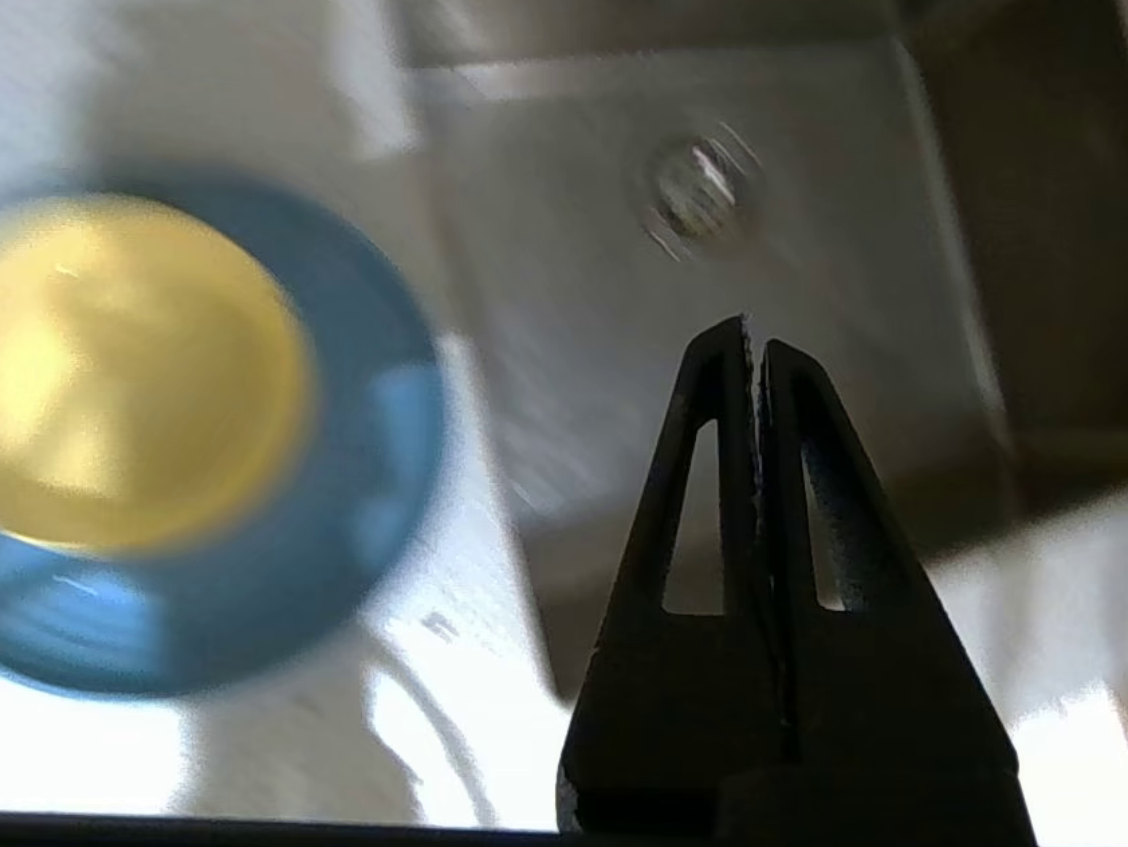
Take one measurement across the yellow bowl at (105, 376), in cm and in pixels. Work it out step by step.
Actual span ~ 12.2 cm
Edges: (41, 544), (170, 208)
Span in the image = sqrt((170 - 41)**2 + (544 - 208)**2) = 360 px
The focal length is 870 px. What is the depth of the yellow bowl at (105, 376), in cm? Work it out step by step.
Distance = focal length * actual span / span in the image = 870 * 12.2 / 360 = 29.5 cm
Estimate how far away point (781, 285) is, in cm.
70.9
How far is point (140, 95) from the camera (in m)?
0.353
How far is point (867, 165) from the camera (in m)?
0.756
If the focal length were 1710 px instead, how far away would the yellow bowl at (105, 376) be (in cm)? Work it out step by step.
Distance = focal length * actual span / span in the image = 1710 * 12.2 / 360 = 58.0 cm
